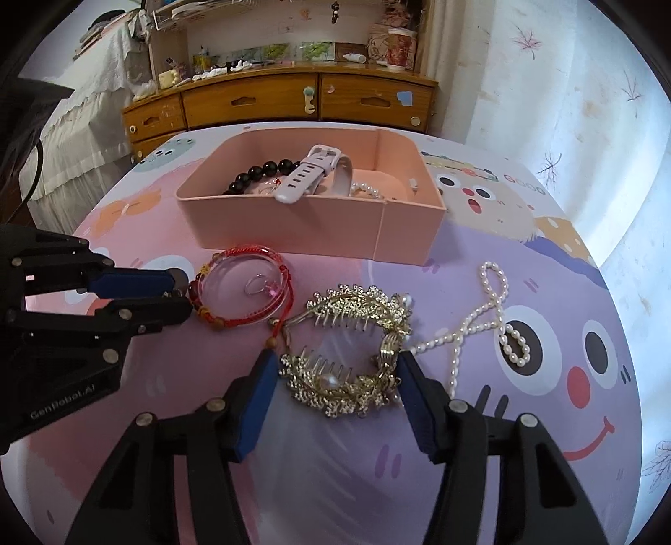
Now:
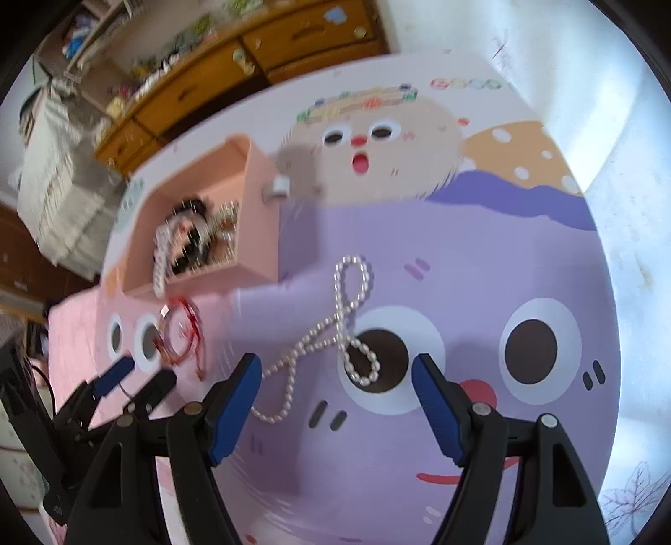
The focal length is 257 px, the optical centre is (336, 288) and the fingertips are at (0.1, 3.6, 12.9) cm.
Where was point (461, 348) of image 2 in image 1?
[566, 342]
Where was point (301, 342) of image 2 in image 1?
[465, 321]
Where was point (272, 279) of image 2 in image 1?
[422, 260]
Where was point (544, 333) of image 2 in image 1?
[599, 342]
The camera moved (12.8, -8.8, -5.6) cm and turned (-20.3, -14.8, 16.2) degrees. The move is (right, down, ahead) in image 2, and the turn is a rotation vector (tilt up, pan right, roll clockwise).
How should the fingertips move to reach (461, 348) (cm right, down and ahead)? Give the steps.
Same point in image 1: (566, 342)
Lens distortion: too large to triangulate
Depth ≈ 13.8 cm
Right of the camera ≈ 7.5 cm
Down from the camera ≈ 3.6 cm
Offset = (right, down, depth) − fingertips = (7.5, 3.6, 13.8) − (0.1, 3.6, 12.9) = (7.4, 0.0, 0.9) cm
Between the fingers? no
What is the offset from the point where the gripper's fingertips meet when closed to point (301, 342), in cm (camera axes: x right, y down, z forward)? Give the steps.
Same point in image 1: (465, 321)
Lens distortion: small
With the camera's turn undone = (465, 321) rotated by (20.3, 14.8, -16.2) degrees = (563, 168)
Shift in x = 563 − 301 = 262 px
Pixels from centre = 563 − 336 = 227 px
Depth = (focal length × move right − pixels from centre × move ahead) / shift = (257 × 12.8 − 227 × (-5.6)) / 262 = (3289.6 − (-1271.2)) / 262 = 4560.8 / 262 = 17.4 cm
Right of the camera = (x − centre x) × depth / focal length = (301 − 336) × 17.4 / 257 = -2.4 cm
Down from the camera = (y − centre y) × depth / focal length = (342 − 288) × 17.4 / 257 = 3.7 cm
Offset = (right, down, depth) − fingertips = (-2.4, 3.7, 17.4) − (0.1, 3.6, 12.9) = (-2.5, 0.1, 4.5) cm
Between the fingers? no
